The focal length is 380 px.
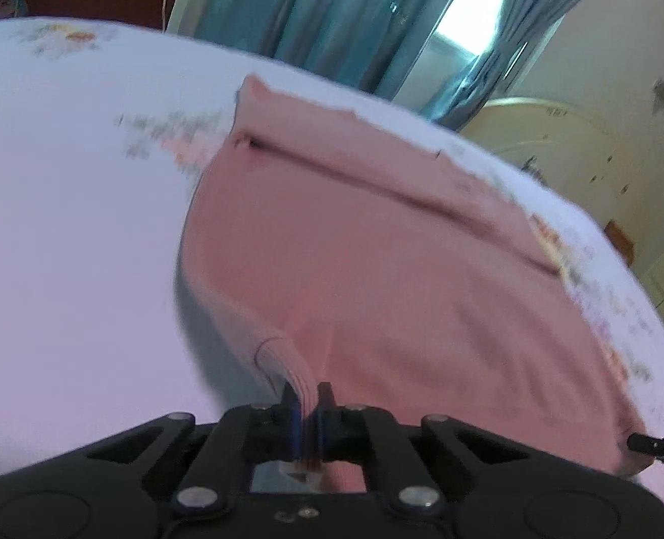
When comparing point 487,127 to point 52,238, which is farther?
point 487,127

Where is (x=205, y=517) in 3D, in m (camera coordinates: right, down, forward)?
(-0.021, 0.042, 0.051)

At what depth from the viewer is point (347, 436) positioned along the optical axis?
0.10m

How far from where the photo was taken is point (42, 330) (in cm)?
17.4

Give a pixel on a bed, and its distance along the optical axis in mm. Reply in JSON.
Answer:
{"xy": [40, 221], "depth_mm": 220}

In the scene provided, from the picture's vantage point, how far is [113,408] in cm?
16.8

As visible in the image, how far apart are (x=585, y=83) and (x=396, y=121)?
4.827 ft

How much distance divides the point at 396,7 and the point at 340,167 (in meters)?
1.24

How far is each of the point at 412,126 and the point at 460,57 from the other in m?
1.03

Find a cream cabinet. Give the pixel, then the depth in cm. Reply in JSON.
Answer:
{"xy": [570, 135], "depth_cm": 149.9}

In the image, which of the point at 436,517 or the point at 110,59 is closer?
the point at 436,517

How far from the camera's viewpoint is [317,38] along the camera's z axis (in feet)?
4.25

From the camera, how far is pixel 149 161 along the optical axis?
31.4cm

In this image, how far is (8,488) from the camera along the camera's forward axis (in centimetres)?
4.2

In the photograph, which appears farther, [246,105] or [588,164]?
[588,164]

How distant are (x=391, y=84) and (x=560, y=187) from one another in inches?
41.35

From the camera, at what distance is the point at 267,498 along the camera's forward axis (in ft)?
0.19

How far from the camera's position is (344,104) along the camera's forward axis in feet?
2.04

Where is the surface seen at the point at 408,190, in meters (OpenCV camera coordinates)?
(0.083, -0.087, 0.397)
